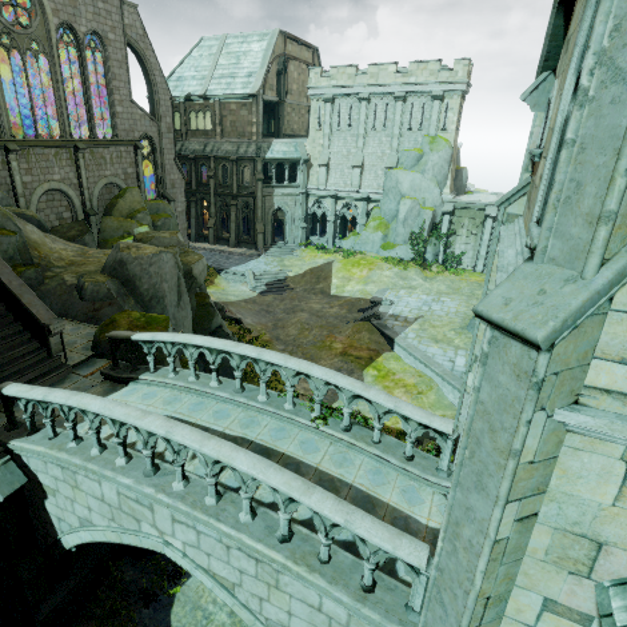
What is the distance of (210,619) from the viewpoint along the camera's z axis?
1174 cm

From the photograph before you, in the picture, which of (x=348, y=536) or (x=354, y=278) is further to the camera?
(x=354, y=278)

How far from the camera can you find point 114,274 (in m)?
16.0

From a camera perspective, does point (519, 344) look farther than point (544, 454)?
No

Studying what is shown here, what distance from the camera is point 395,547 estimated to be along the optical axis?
5712mm

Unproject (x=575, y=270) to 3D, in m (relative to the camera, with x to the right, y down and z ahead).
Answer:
(1.95, -0.33, 3.44)

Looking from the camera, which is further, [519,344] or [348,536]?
[348,536]

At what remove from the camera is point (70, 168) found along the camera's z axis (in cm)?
2784

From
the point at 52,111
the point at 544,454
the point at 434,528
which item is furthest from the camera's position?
the point at 52,111

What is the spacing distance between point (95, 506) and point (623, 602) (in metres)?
8.41

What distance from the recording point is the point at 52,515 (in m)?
9.13

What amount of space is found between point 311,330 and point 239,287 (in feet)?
30.8

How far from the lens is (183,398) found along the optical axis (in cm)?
1033

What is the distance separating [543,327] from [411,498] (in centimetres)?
621

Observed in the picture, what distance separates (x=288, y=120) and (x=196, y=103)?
9.90 meters

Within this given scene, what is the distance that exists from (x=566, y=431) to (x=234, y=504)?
16.8ft

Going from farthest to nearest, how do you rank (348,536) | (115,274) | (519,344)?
1. (115,274)
2. (348,536)
3. (519,344)

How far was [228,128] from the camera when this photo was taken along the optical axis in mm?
42445

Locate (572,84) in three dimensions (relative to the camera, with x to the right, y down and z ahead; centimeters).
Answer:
(338, -302, 605)

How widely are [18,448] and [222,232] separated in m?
39.0

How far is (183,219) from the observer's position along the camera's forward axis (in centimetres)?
4029

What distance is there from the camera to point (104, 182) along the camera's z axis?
30.6 m

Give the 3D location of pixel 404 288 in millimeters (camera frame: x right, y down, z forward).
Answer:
(7218, -2009, 35561)
